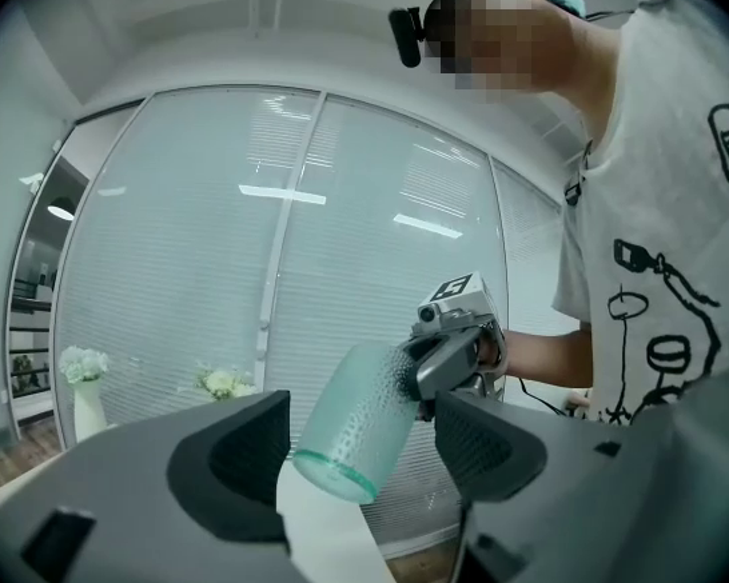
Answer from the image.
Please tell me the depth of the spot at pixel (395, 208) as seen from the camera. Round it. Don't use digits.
eighty-one centimetres

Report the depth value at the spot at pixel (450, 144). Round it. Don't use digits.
one hundred one centimetres

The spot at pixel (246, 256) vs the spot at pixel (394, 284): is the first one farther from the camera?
no

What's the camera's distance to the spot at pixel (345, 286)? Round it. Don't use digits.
sixty-nine centimetres

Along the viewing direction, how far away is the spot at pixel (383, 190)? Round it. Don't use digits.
eighty-one centimetres

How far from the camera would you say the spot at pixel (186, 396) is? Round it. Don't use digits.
forty-eight centimetres

